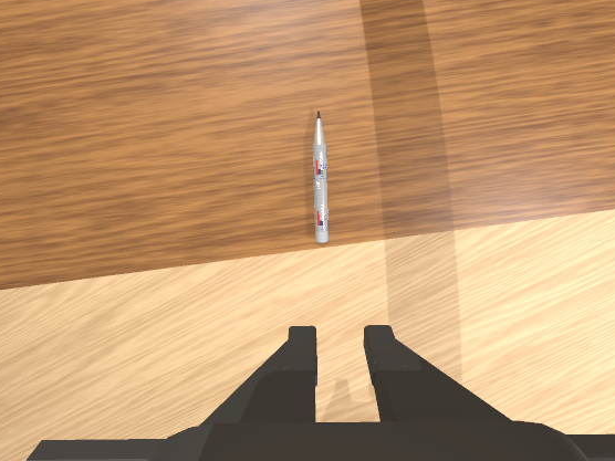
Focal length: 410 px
larger camera distance point (x=14, y=249) or point (x=229, y=1): Point (x=14, y=249).
range to the marker located at (x=320, y=184): 39.8 cm.
the marker located at (x=320, y=184) distance from point (x=527, y=206): 21.4 cm.
Euclidean point (x=362, y=132)–point (x=332, y=176): 5.2 cm.
distance from camera to point (x=527, y=206): 41.8 cm.
point (x=455, y=20) depth value: 37.4 cm.
measured distance point (x=455, y=20) to point (x=555, y=44): 9.9 cm.
